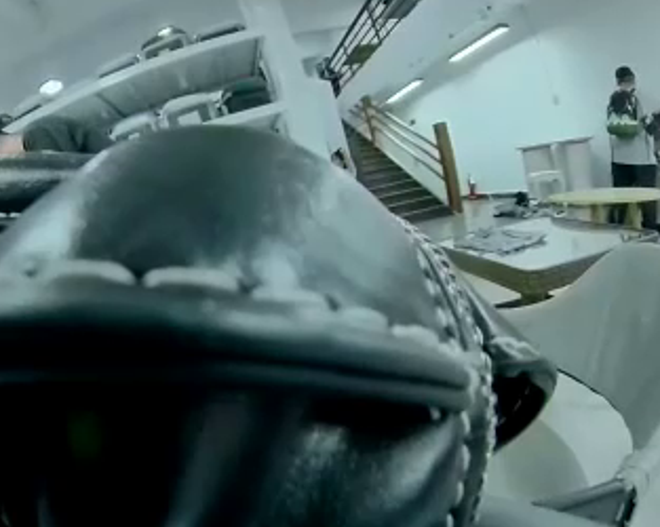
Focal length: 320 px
1. Let me know the depth of point (452, 89). Answer in m. Answer in a sentence.
In this image, the depth of point (452, 89) is roughly 5.51 m.
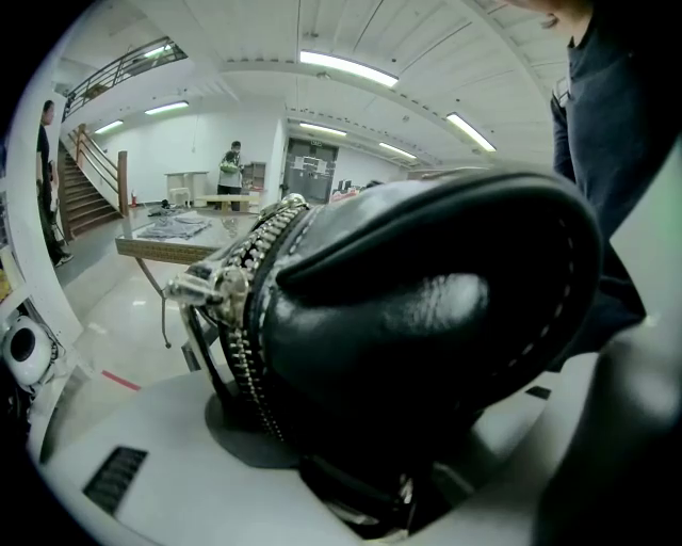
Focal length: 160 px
2. Let me know the depth of point (306, 196). Answer in m. Answer in a sentence.
In this image, the depth of point (306, 196) is roughly 5.68 m.
